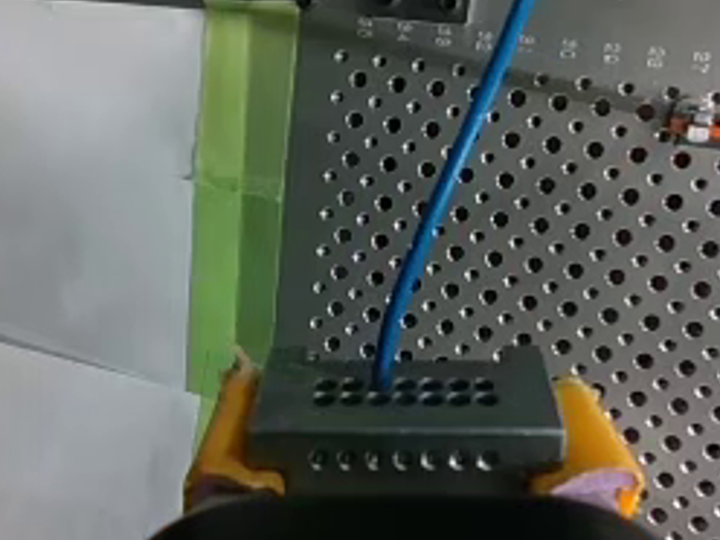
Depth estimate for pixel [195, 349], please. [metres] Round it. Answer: 0.49
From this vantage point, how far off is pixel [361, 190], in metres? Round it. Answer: 0.45
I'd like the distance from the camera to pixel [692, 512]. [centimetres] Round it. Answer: 44
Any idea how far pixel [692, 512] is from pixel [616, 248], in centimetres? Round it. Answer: 14
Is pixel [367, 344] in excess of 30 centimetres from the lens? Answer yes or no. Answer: Yes.
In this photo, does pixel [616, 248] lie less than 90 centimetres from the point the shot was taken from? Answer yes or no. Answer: Yes.
